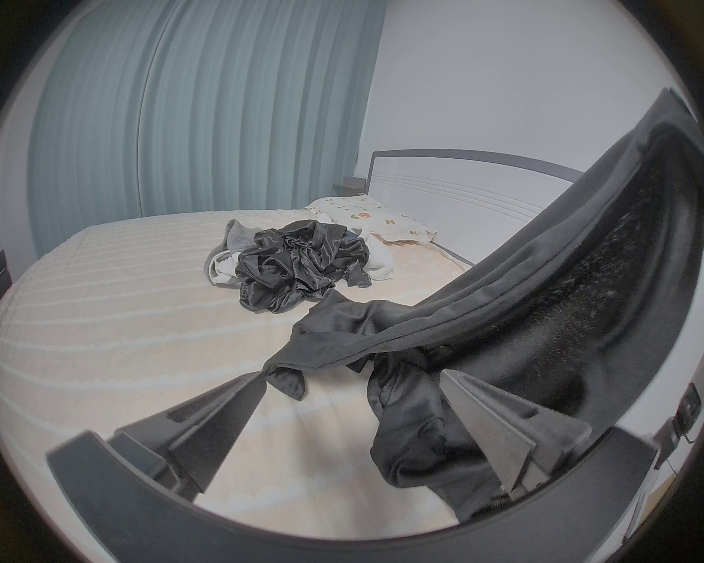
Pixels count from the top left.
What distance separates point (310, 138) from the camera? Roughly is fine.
about 124 centimeters
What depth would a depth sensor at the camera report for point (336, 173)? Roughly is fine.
about 150 centimeters
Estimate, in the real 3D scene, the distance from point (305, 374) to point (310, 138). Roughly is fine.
about 160 centimeters
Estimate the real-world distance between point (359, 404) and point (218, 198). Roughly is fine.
about 156 centimeters
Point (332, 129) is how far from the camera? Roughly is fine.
about 126 centimeters
